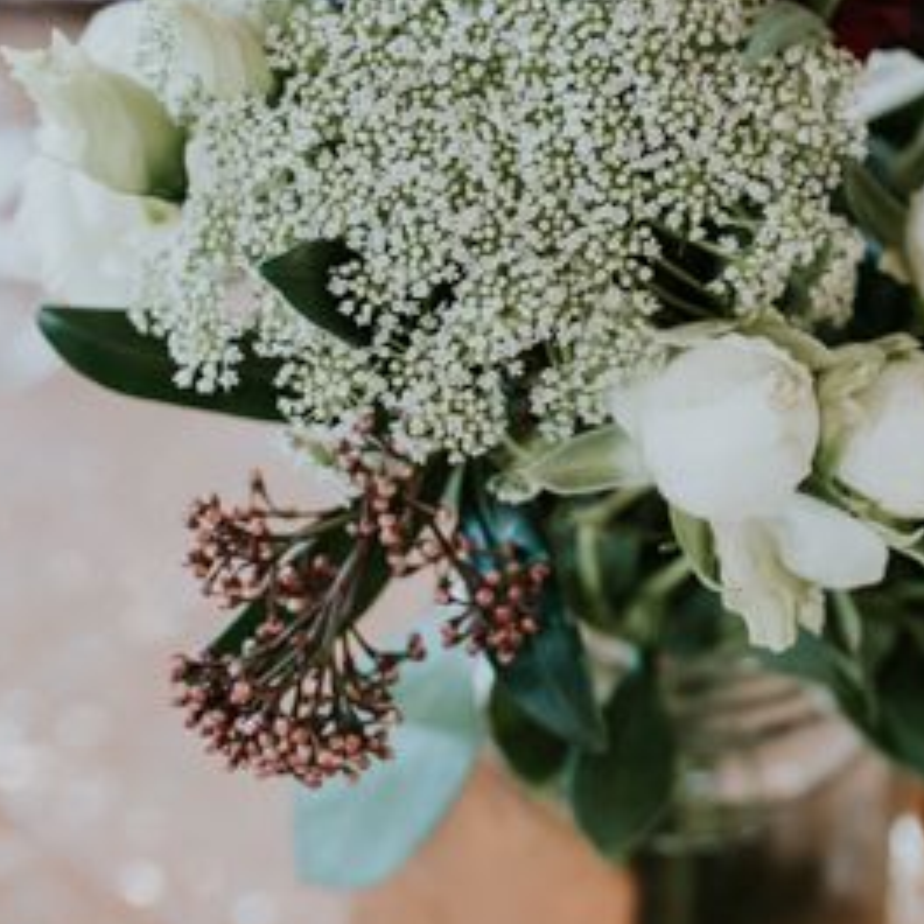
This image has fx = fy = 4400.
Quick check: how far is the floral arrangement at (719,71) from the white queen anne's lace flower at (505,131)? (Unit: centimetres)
roughly 3.6 cm
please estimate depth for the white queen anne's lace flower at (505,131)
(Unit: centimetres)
Somewhere near 68.8 cm.
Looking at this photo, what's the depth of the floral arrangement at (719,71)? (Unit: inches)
27.5 in.
